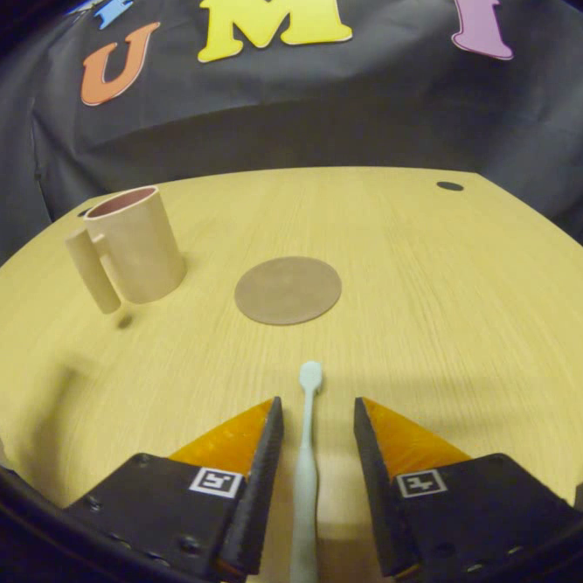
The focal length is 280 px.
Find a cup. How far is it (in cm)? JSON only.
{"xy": [124, 253], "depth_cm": 17.9}
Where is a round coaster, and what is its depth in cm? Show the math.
Position in the image: (288, 290)
Opposite edges: (235, 291), (340, 291)
Apparent span = 340 - 235 = 105 px
True span ~ 9.1 cm
Distance = focal length * true span / apparent span = 280 * 9.1 / 105 = 24.3 cm
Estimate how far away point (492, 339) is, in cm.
18.0
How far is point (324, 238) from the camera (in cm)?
31.4
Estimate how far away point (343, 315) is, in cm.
21.1
